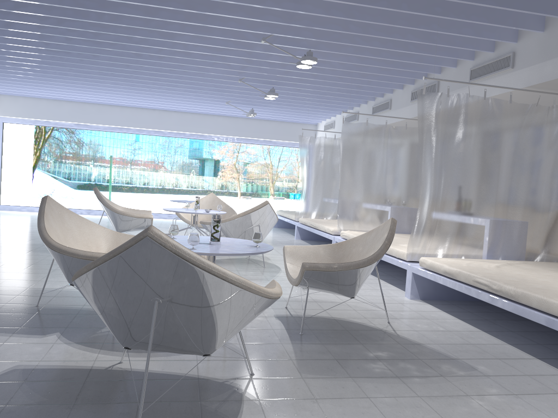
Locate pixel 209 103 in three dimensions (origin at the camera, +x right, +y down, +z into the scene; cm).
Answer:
(-138, -209, 959)

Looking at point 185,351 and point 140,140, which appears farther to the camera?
point 140,140

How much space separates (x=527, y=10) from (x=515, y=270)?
2068mm

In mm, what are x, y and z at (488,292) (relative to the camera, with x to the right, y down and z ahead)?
(1437, 570, 3313)

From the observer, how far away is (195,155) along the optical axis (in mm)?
12743

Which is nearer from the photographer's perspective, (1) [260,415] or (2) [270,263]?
(1) [260,415]

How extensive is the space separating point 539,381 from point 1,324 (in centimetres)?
303

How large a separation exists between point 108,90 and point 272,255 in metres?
4.81

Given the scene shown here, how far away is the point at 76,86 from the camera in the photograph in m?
8.76

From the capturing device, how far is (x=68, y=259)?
281 centimetres

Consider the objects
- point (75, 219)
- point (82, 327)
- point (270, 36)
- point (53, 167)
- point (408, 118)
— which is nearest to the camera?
point (82, 327)

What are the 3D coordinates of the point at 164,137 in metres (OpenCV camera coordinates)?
(-2.98, -1.86, 12.56)

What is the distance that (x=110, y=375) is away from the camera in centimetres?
223

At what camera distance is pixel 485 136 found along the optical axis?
442 centimetres

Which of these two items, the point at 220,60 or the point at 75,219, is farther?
the point at 220,60

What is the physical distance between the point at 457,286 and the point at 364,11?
252cm

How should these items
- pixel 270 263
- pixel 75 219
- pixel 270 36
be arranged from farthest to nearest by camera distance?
pixel 270 263 > pixel 270 36 > pixel 75 219

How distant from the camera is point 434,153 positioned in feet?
14.0

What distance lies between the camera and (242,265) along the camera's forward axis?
5502 mm

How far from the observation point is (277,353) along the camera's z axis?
2678 millimetres

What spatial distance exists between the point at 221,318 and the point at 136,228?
4.40 metres

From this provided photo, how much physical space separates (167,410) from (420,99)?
3.40 m

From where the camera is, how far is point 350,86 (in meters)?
7.24
